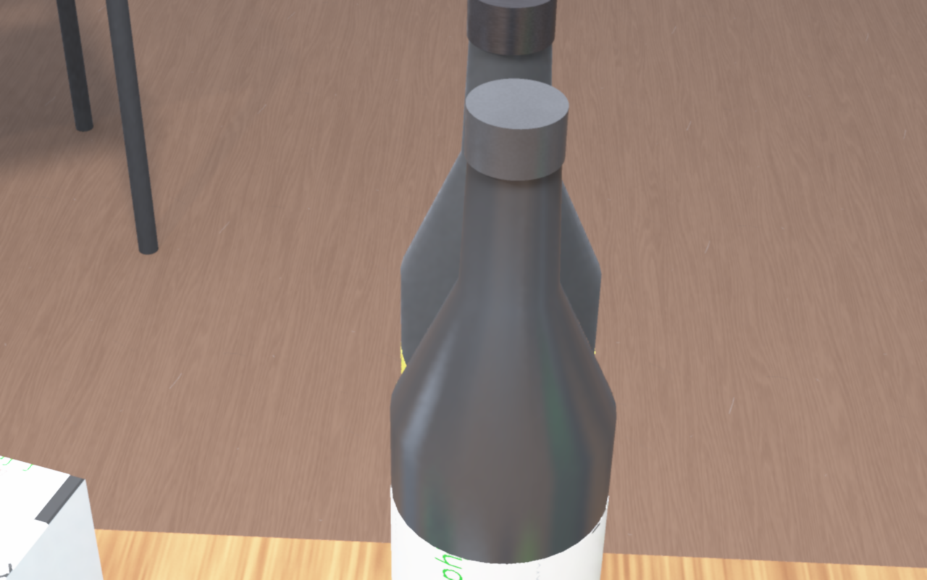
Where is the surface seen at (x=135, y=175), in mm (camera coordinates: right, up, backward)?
(-452, 157, -2049)

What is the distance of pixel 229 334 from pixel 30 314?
27.5 cm

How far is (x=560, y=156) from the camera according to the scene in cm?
43.3

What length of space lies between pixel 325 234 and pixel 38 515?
1.648 m

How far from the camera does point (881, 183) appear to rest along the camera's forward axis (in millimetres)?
2321

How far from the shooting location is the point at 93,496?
172.9cm

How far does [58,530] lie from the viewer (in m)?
0.543

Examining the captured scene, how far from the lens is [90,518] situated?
566 mm

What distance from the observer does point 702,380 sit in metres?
1.923

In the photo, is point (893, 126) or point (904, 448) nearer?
point (904, 448)

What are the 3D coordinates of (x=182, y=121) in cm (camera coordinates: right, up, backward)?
(-46.1, 27.6, -243.6)

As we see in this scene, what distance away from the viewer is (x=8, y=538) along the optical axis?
529 mm

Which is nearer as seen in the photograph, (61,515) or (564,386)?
(564,386)

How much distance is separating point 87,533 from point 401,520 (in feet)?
0.448

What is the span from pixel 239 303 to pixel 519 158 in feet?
5.401

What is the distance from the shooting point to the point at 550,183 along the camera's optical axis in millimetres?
435

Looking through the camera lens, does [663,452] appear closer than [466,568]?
No

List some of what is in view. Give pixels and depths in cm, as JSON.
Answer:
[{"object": "bottle", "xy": [504, 376], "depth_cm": 46.0}]
